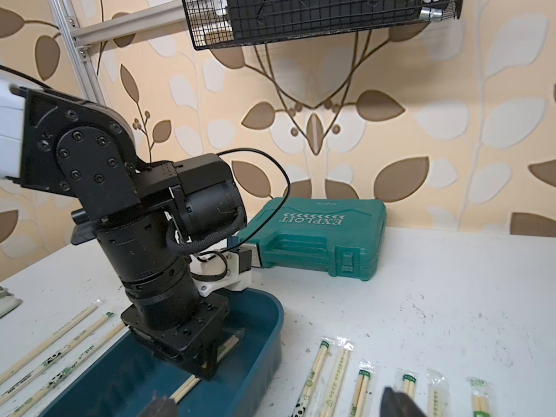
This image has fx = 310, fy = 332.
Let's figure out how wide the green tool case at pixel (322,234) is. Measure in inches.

About 7.9 in.

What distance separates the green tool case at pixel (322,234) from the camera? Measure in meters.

Roughly 0.503 m.

